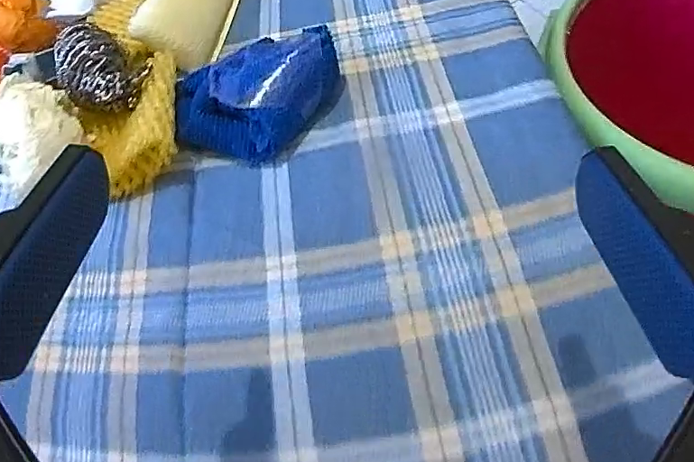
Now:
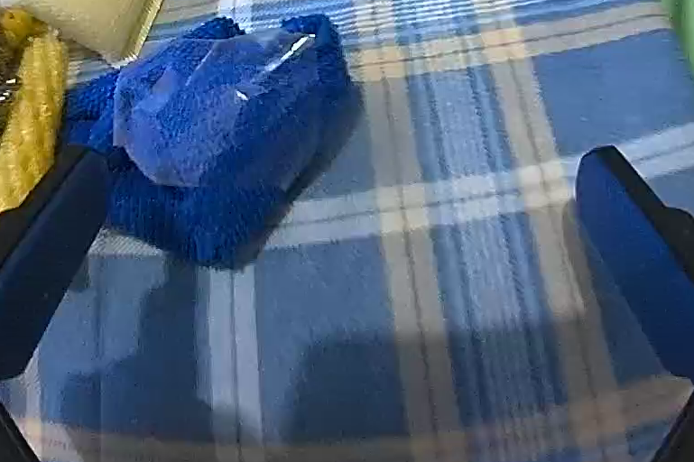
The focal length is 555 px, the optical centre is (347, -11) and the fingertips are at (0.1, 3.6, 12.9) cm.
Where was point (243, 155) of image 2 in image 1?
[283, 98]
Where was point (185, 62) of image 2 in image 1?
[251, 54]
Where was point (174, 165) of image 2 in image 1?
[247, 99]
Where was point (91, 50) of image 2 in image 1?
[185, 62]
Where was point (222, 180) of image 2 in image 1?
[272, 112]
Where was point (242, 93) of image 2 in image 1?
[282, 64]
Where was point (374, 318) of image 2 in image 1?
[357, 180]
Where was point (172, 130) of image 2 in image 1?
[246, 84]
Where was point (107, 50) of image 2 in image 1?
[195, 63]
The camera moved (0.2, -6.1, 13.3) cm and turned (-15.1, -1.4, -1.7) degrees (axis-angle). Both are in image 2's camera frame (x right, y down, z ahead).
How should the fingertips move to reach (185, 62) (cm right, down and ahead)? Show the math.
Match in image 1: (251, 54)
Lens distortion: small
Without the rotation = (251, 54) rotated by (15.1, 1.4, 1.7) degrees = (265, -96)
Shift in y = -96 - 62 = -158 px
Pixels from centre = -96 - (-11) = -85 px
Depth = (focal length * move down - pixels from centre * move ahead) / shift = (555 * (-6.1) - (-85) * 13.3) / (-158) = (-3385.5 - (-1130.5)) / (-158) = -2255 / (-158) = 14.3 cm
Right of the camera ≈ -4.3 cm
Down from the camera ≈ 2.0 cm
From the fingertips = (right, down, depth) - fingertips = (-4.3, 2.0, 14.3) - (0.1, 3.6, 12.9) = (-4.4, -1.6, 1.4) cm
Is that point where the fingertips would close? no
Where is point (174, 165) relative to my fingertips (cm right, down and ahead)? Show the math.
Match in image 1: (247, 99)
Lens distortion: large, but it mostly cancels out here
Without the rotation = (247, 99) rotated by (15.1, 1.4, 1.7) degrees = (262, -52)
Shift in y = -52 - 165 = -217 px
Pixels from centre = -52 - (-11) = -41 px
Depth = (focal length * move down - pixels from centre * move ahead) / shift = (555 * (-6.1) - (-41) * 13.3) / (-217) = (-3385.5 - (-545.3)) / (-217) = -2840.2 / (-217) = 13.1 cm
Right of the camera ≈ -4.4 cm
Down from the camera ≈ 4.5 cm
From the fingertips = (right, down, depth) - fingertips = (-4.4, 4.5, 13.1) - (0.1, 3.6, 12.9) = (-4.5, 0.9, 0.2) cm
Is that point where the fingertips would close? maybe
